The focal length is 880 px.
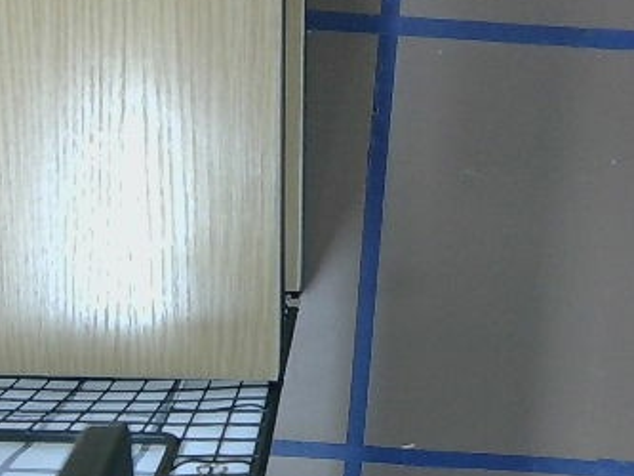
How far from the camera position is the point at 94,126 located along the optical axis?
423 millimetres

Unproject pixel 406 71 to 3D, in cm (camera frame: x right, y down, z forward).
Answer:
(4.7, -8.8, 46.2)

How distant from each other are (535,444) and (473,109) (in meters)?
0.189

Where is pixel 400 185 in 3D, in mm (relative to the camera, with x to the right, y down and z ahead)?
(45, -28, 470)

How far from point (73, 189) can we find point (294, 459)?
19.1 centimetres

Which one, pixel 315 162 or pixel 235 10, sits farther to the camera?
pixel 315 162

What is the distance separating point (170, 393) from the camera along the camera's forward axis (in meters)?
0.447

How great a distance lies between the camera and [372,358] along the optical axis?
483 millimetres

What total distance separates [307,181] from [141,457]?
0.551 feet

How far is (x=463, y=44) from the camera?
18.12 inches

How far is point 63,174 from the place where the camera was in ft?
1.396

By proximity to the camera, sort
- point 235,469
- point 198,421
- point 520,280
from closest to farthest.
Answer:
point 235,469 → point 198,421 → point 520,280

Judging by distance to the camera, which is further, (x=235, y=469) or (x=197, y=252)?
(x=197, y=252)

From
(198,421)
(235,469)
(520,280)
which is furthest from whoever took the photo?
(520,280)

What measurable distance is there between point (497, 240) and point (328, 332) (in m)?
0.104

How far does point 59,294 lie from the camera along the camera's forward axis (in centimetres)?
43.7

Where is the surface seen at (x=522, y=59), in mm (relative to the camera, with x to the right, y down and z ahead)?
(108, -94, 461)

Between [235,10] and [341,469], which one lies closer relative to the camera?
[235,10]

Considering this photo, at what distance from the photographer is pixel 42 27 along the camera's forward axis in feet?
1.359

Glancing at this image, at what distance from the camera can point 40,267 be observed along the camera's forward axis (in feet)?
1.423

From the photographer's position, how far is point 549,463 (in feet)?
1.608

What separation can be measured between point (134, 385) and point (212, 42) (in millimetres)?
178
